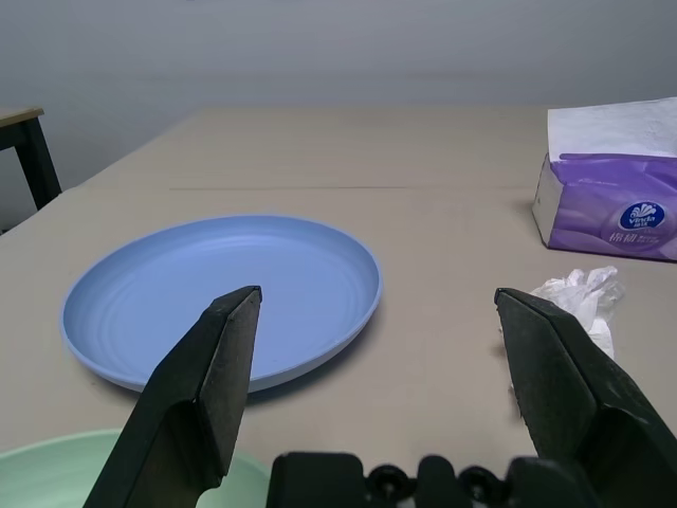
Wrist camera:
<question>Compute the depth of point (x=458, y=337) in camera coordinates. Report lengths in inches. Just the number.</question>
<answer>9.8</answer>
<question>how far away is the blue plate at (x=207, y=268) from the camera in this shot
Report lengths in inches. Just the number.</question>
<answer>12.1</answer>
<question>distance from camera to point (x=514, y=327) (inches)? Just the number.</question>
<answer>4.2</answer>
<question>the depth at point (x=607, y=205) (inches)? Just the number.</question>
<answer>12.2</answer>
